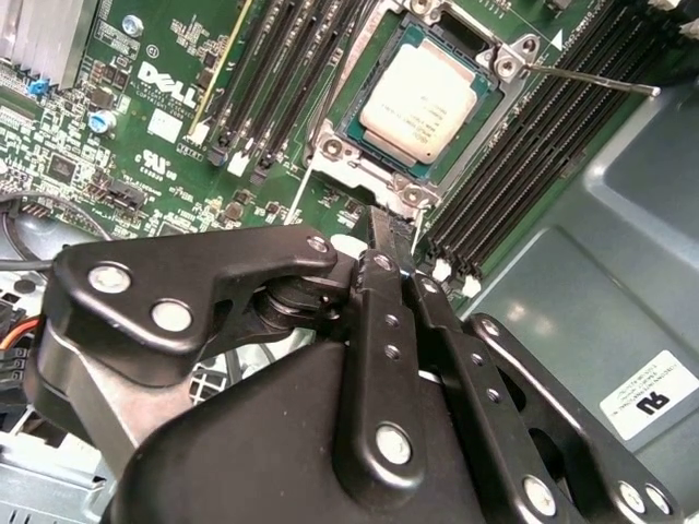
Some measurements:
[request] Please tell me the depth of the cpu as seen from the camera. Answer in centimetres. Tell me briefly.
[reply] Somewhere near 18.9 cm.
